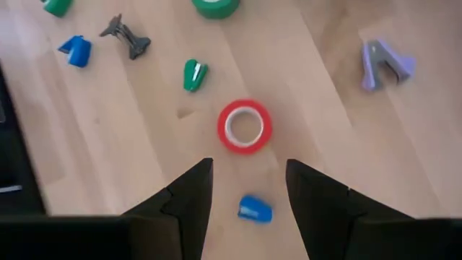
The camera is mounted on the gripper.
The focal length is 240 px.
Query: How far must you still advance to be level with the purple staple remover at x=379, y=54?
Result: 166mm or so.
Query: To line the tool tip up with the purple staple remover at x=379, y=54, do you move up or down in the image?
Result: Up, in the image.
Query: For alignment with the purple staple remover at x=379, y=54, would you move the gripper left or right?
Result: Right.
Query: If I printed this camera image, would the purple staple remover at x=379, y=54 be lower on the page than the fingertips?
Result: No.
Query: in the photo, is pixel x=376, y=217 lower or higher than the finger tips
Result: In the photo, pixel x=376, y=217 appears lower than the finger tips.
